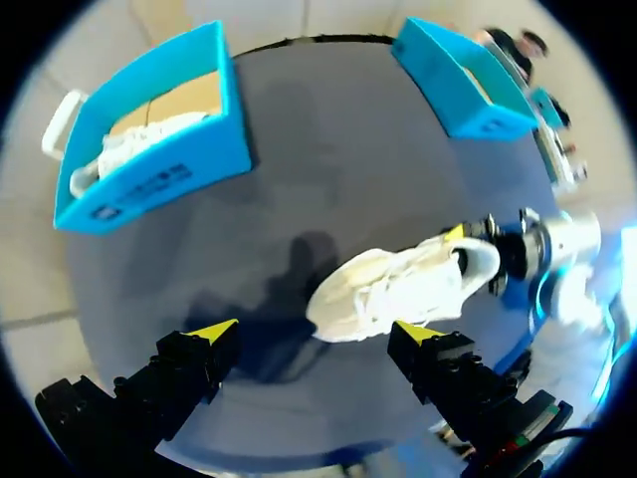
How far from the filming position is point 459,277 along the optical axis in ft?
0.732

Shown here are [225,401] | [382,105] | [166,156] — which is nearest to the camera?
[166,156]

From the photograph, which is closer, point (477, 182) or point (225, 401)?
point (225, 401)

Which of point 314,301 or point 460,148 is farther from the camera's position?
point 460,148

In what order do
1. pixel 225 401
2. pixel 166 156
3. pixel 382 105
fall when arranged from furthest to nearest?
pixel 382 105
pixel 225 401
pixel 166 156

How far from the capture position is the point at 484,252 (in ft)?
0.755

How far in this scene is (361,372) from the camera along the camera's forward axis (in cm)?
30.0

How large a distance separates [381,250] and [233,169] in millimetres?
253

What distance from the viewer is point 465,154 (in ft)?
1.158

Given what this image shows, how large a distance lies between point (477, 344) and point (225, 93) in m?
0.616

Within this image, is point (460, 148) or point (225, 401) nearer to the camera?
point (225, 401)

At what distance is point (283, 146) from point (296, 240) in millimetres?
155

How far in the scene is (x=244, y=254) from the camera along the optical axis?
0.973ft

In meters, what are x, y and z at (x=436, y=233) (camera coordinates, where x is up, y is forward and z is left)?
(0.019, 0.330, -0.212)

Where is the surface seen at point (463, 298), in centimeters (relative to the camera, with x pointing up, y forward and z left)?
(-7.6, 23.7, -20.6)

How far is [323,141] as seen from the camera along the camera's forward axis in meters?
0.321

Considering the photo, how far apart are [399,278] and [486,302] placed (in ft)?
0.997

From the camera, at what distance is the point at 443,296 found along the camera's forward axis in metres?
0.221

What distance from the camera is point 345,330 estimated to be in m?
0.235

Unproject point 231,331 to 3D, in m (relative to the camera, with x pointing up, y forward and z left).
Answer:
(-0.043, 0.092, 0.042)

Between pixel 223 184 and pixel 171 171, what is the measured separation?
94 mm

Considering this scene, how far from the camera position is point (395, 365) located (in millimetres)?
307

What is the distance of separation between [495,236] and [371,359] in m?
0.292
